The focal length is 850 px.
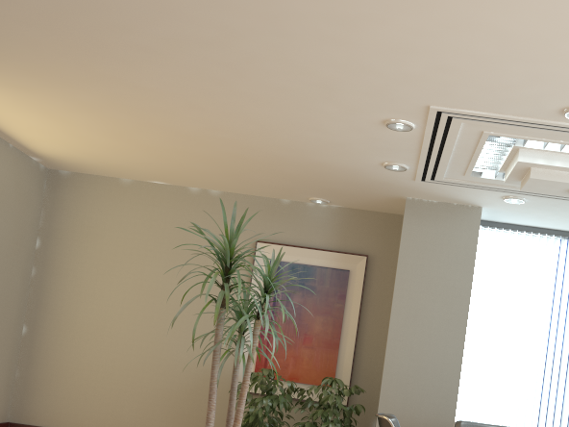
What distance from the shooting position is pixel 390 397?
27.7 feet

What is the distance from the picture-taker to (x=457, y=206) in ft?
28.7

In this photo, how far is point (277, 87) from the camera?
20.1ft

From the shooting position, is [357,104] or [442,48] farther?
[357,104]

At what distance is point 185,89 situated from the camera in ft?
21.4

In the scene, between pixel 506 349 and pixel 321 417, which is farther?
pixel 506 349

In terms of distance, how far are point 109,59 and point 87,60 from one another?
7.3 inches

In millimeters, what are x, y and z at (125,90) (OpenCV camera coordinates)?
(-1200, -914, 6783)

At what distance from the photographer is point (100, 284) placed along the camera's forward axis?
995cm

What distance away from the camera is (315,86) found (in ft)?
19.5

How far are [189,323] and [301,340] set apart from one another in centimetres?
130

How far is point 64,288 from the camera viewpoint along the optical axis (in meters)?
9.99

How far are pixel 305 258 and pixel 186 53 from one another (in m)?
4.35

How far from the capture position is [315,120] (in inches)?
265

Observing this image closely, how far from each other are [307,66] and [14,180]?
16.1 feet

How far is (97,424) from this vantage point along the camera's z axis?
964cm

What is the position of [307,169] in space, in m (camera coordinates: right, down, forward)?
(0.22, -0.41, 8.34)

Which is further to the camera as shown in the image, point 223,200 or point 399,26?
point 223,200

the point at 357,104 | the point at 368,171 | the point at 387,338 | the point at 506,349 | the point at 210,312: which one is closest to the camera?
the point at 357,104

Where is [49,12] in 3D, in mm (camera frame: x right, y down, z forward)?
(-1404, -1186, 5477)

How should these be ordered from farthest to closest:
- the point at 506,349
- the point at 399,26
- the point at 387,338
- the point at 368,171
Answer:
the point at 506,349
the point at 387,338
the point at 368,171
the point at 399,26

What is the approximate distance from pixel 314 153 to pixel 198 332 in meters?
3.04

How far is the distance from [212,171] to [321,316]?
6.64 feet
